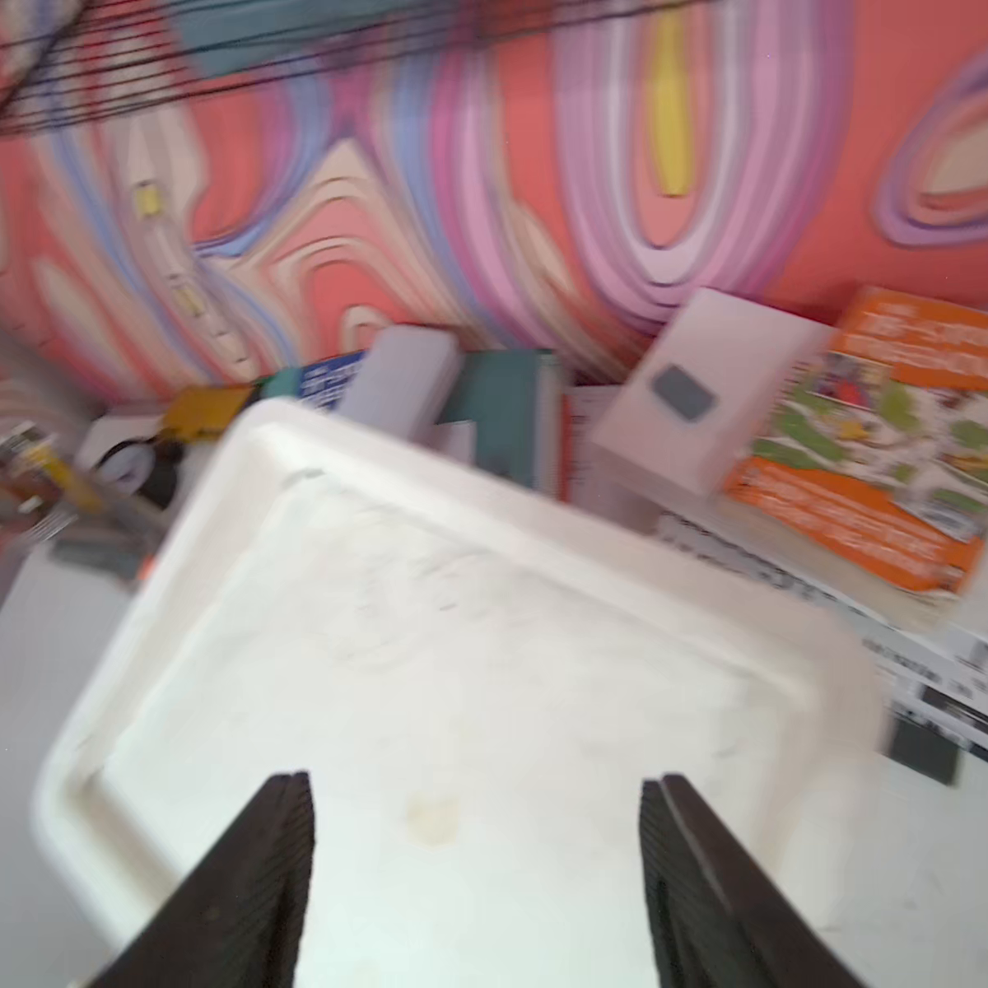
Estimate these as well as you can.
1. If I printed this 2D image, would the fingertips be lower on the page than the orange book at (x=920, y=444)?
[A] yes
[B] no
A
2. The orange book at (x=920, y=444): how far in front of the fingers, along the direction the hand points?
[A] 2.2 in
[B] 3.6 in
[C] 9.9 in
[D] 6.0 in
C
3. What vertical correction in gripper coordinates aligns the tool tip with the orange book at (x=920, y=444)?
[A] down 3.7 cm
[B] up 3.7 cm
A
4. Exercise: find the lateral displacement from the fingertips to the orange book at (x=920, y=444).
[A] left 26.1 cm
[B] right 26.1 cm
B
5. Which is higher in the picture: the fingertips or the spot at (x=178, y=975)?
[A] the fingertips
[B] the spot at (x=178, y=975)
A
